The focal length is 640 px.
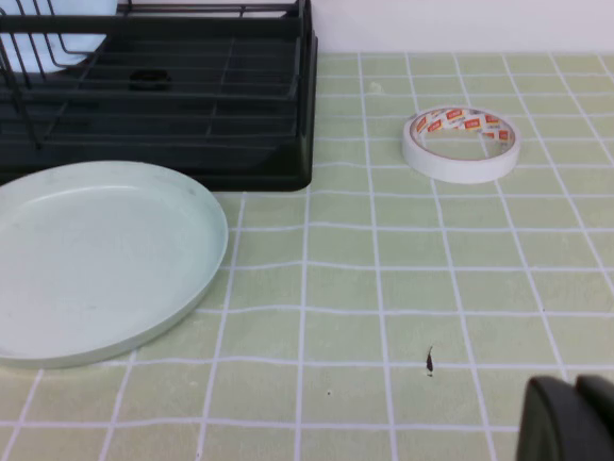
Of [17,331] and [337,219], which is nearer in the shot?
[17,331]

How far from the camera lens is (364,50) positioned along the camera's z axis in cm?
71.1

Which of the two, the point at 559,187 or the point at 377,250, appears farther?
the point at 559,187

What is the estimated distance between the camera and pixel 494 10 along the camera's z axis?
68.3 cm

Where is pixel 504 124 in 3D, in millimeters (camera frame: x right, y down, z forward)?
(169, -91, 554)

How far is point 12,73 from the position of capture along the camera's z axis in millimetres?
479

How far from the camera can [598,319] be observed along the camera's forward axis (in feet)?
1.314

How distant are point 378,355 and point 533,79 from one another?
0.395 m

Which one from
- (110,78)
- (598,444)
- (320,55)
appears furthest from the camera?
(320,55)

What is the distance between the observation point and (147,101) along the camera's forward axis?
21.52 inches

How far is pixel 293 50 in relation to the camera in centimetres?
64.4

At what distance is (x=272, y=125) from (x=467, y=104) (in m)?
0.203

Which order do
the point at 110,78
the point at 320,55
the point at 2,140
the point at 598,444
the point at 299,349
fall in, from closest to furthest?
the point at 598,444 → the point at 299,349 → the point at 2,140 → the point at 110,78 → the point at 320,55

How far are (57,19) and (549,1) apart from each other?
0.489 m

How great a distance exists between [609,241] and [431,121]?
0.184 m

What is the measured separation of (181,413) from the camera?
345mm

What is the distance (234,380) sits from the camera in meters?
0.362

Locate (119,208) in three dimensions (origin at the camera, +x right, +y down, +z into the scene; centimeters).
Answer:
(-14.1, -1.7, 48.8)

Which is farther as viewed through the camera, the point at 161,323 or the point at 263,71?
the point at 263,71

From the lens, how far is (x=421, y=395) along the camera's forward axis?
1.167 feet

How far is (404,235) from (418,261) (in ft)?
0.091

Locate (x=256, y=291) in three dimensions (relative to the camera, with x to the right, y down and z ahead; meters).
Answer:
(-0.032, 0.039, 0.417)

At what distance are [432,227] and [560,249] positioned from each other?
3.48 inches
